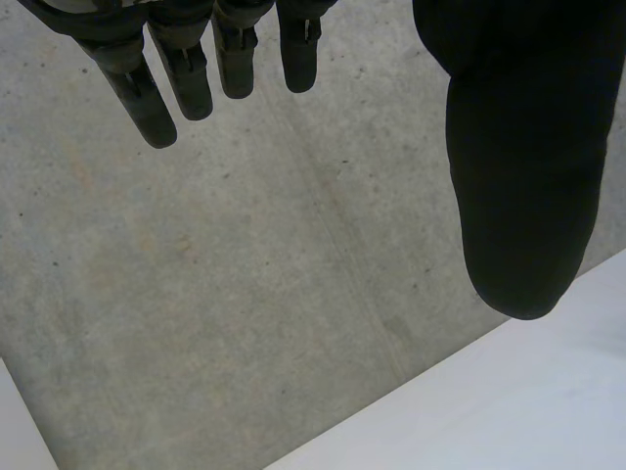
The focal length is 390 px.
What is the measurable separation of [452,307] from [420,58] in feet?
1.640

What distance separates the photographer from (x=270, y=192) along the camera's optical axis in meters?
0.690

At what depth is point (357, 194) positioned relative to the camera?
723mm

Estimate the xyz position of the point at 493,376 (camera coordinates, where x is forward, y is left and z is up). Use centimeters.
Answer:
(60.7, -28.6, -22.0)

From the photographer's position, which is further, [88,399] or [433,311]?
[433,311]

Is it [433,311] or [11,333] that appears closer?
[11,333]

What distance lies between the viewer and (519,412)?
1.653ft

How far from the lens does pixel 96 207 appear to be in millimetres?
630

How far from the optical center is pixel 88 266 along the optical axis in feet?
2.046

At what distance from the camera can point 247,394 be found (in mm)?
666

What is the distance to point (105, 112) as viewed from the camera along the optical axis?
0.638m

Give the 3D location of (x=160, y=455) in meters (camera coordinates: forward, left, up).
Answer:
(0.633, 0.255, -0.362)

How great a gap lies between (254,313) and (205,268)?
0.379ft

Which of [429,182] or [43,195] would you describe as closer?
[43,195]

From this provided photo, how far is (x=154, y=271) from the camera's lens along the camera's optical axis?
64.4cm

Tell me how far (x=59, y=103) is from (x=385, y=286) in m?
0.644

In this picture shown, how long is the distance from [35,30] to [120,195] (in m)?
0.297

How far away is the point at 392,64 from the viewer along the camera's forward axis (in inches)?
29.51

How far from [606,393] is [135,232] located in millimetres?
709

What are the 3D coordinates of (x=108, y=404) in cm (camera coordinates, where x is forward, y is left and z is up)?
(62.0, 33.6, -27.2)

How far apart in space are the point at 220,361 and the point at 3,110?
53.7cm
